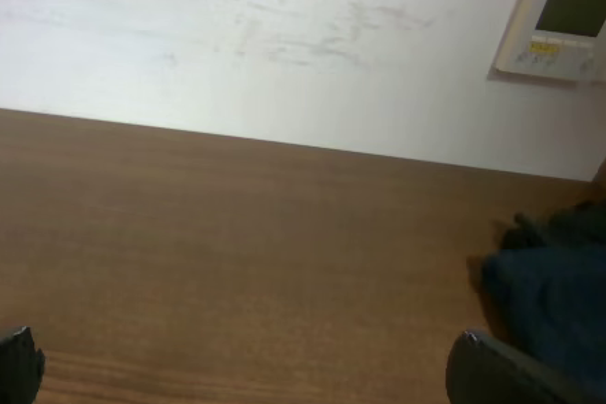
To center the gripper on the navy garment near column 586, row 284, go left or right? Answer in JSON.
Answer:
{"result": "right"}
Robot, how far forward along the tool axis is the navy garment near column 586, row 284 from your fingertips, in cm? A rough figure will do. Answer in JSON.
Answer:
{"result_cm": 23}
